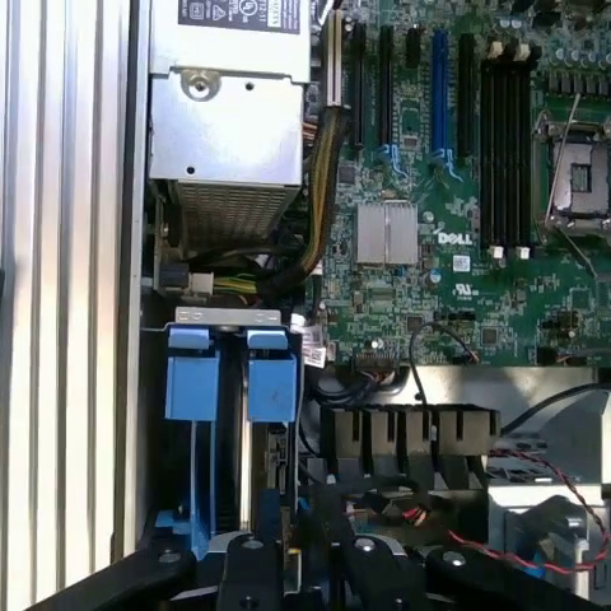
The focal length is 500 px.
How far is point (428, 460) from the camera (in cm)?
27.9
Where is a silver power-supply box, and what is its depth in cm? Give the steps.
Location: (229, 60)
Edges: (151, 123), (301, 125)
Apparent size = sqrt((301 - 151)^2 + (125 - 123)^2) = 150 px
Actual size: about 6.1 cm
Distance from the camera = focal length * actual size / apparent size = 500 * 6.1 / 150 = 20.3 cm
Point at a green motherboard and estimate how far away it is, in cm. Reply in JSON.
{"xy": [502, 236], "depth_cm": 36.2}
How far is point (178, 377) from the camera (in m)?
0.205
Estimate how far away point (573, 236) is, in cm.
37.0
